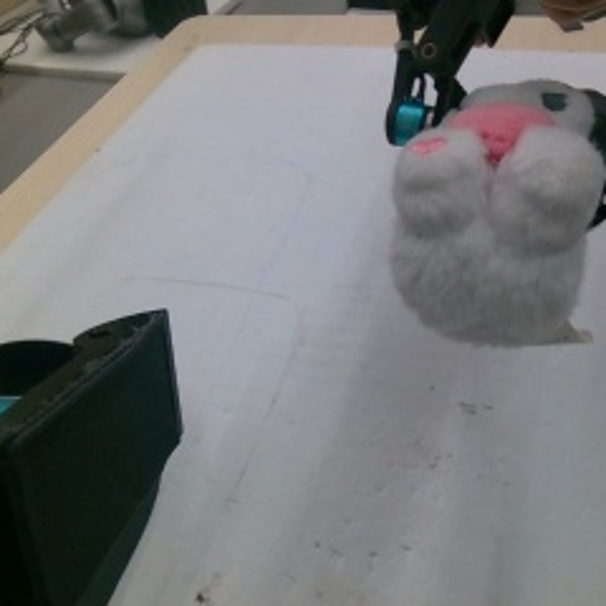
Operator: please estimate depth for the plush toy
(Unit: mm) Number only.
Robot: 116
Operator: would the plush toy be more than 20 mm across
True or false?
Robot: True
